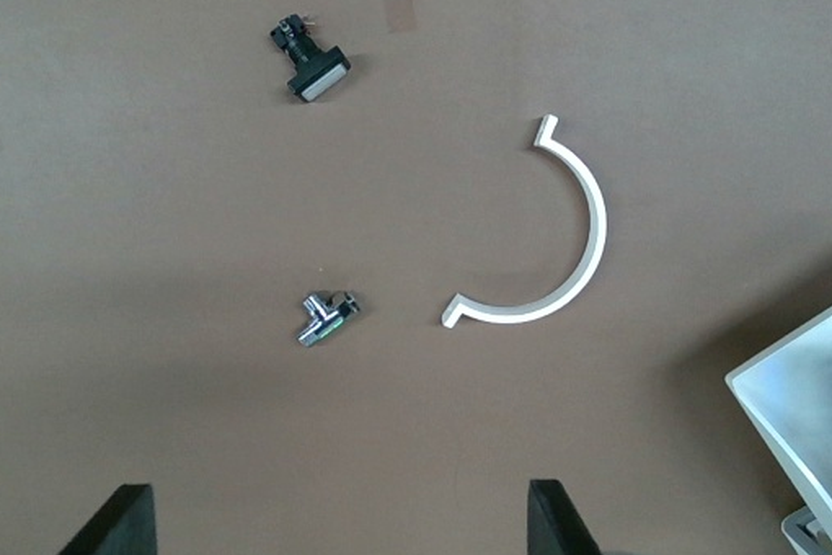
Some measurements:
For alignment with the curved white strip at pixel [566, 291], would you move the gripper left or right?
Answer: right
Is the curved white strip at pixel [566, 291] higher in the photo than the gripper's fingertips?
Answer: yes
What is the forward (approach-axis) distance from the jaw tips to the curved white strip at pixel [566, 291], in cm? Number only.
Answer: 37.5
